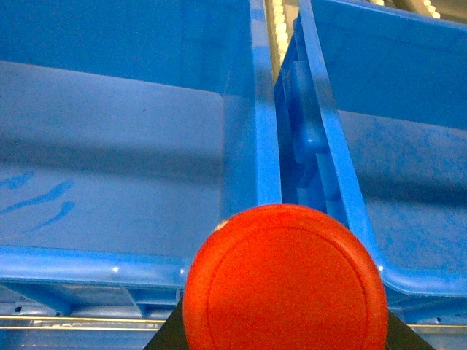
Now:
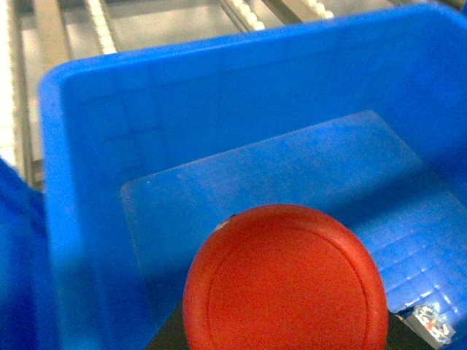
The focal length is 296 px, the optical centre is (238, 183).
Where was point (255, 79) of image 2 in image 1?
[415, 57]
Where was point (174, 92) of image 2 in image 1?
[361, 41]
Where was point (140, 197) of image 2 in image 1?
hidden
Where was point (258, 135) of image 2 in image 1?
[386, 110]
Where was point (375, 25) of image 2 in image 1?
out of view
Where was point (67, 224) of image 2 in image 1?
[319, 64]
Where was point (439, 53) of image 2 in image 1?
out of view
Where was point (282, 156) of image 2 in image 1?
[397, 133]
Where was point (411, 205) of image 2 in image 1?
out of view
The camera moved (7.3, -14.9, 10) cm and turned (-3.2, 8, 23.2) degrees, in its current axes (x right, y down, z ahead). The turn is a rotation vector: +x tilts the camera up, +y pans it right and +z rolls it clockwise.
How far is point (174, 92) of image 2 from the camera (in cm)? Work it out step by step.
Match in image 1: (361, 41)
Lens distortion: small
Without the rotation = (361, 41) rotated by (3.2, -8, -23.2) degrees = (251, -4)
Disparity in y = -4 - 92 = -96 px
Pixels from centre = -4 - 183 = -187 px
Depth = (focal length * move down - pixels from centre * move ahead) / disparity = (296 * (-14.9) - (-187) * 10) / (-96) = (-4410.4 - (-1870)) / (-96) = -2540.4 / (-96) = 26.5 cm
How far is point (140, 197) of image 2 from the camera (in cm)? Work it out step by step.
Match in image 1: hidden, so can't triangulate
Depth ~ 33.0 cm
